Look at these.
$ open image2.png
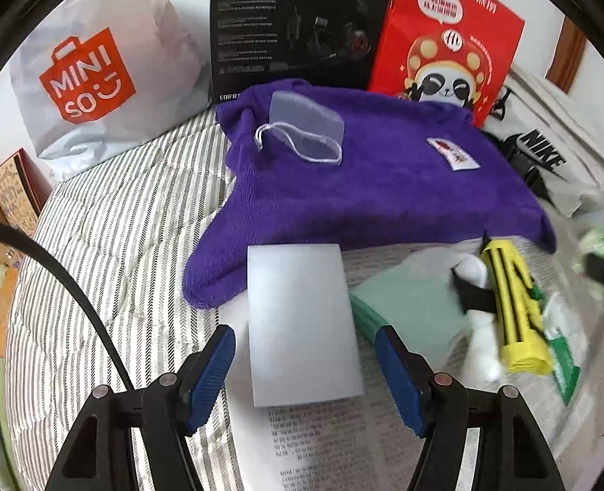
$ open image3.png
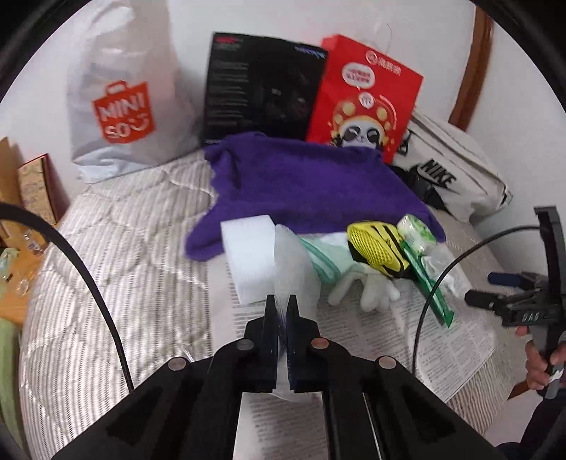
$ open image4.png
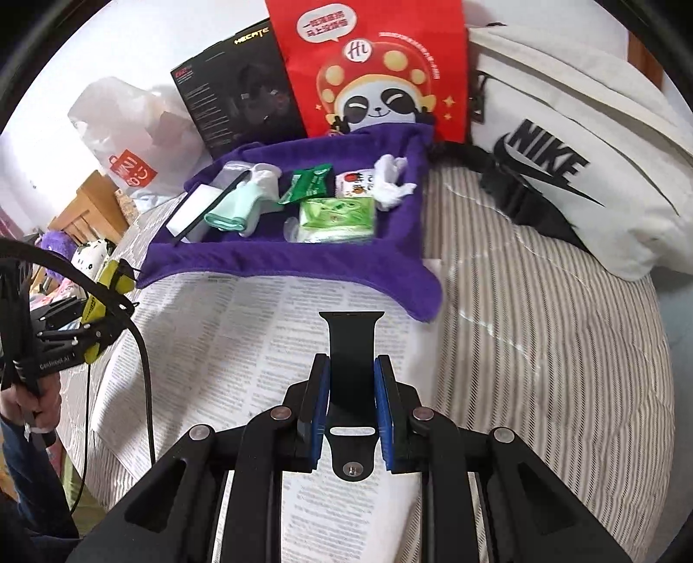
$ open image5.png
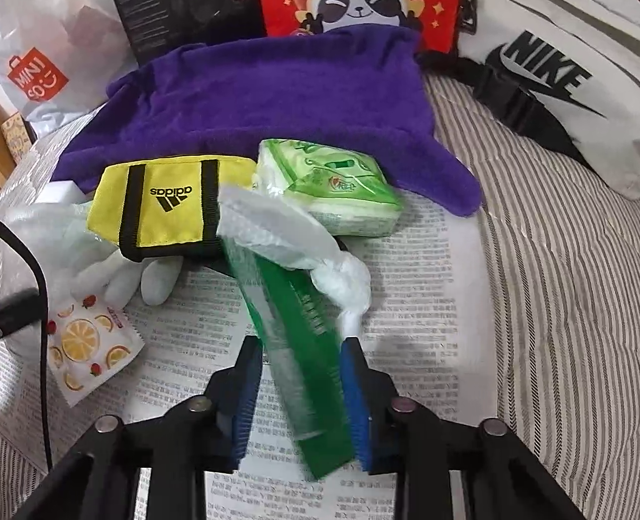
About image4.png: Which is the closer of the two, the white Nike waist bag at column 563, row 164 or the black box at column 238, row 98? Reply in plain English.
Checking the white Nike waist bag at column 563, row 164 against the black box at column 238, row 98, the one with less depth is the white Nike waist bag.
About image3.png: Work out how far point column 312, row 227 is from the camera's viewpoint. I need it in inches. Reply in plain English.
Point column 312, row 227 appears at a camera distance of 10.0 in.
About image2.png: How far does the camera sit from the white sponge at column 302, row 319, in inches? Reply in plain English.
In camera coordinates, the white sponge at column 302, row 319 has a depth of 4.5 in.
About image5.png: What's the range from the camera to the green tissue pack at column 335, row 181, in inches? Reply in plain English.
The green tissue pack at column 335, row 181 appears at a camera distance of 6.2 in.
